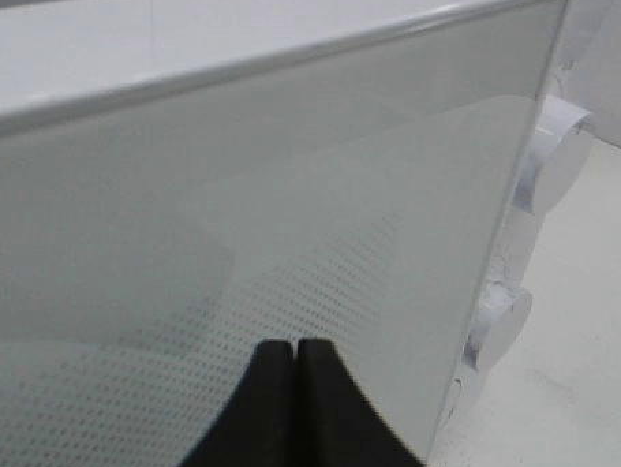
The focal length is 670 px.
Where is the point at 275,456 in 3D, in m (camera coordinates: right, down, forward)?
(-0.004, 0.027, 0.082)

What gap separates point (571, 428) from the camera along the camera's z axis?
0.373m

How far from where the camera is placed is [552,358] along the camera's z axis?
1.352 ft

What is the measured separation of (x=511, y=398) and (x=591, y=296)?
0.381 feet

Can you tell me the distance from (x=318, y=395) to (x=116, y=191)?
0.135 feet

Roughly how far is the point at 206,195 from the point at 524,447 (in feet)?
1.005

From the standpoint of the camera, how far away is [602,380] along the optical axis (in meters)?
0.402

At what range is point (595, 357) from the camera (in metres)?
0.416

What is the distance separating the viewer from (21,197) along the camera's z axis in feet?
0.288

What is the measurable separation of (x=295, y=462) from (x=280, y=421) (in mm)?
16

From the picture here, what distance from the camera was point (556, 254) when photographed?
49.2cm

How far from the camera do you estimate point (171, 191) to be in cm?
10.4

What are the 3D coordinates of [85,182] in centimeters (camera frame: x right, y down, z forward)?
(-3.1, -0.7, 9.3)

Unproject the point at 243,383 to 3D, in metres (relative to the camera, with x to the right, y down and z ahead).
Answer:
(-0.010, 0.022, 0.100)

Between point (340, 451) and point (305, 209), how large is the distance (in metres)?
0.056

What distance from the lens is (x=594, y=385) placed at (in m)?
0.398

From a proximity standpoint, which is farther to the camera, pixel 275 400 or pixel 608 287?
pixel 608 287

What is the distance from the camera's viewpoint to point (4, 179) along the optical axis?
8.5 centimetres
